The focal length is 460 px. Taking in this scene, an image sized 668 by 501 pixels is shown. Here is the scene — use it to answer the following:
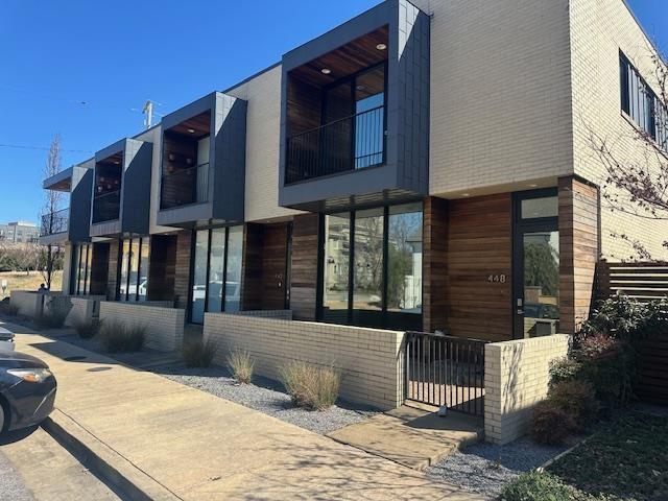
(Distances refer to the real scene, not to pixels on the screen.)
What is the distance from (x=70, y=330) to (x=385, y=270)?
40.0 ft

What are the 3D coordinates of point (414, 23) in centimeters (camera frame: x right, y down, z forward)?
(160, -448, 910)

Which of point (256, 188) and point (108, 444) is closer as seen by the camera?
point (108, 444)

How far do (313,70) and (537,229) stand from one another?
6219mm

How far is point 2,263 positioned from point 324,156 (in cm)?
5005

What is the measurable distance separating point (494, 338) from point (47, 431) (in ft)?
24.2

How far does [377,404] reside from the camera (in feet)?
22.2

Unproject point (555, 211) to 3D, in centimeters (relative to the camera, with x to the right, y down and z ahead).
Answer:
(395, -70, 822)

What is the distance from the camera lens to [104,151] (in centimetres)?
1958

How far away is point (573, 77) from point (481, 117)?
5.24 feet

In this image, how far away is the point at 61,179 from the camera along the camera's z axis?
24297mm

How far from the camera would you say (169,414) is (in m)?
6.34

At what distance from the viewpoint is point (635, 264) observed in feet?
24.7

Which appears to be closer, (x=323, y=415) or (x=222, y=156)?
(x=323, y=415)

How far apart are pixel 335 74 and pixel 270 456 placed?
9042 mm

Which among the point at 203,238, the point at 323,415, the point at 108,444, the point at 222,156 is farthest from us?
the point at 203,238

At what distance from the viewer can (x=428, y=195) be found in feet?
30.2

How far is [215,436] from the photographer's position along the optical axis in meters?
5.46

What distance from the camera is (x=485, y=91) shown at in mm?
8562

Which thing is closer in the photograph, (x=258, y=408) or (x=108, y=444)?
(x=108, y=444)

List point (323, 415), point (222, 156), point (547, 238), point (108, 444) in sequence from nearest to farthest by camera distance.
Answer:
point (108, 444)
point (323, 415)
point (547, 238)
point (222, 156)

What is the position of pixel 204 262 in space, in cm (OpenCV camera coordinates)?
(-438, 40, 1555)

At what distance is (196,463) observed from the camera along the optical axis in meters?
4.65
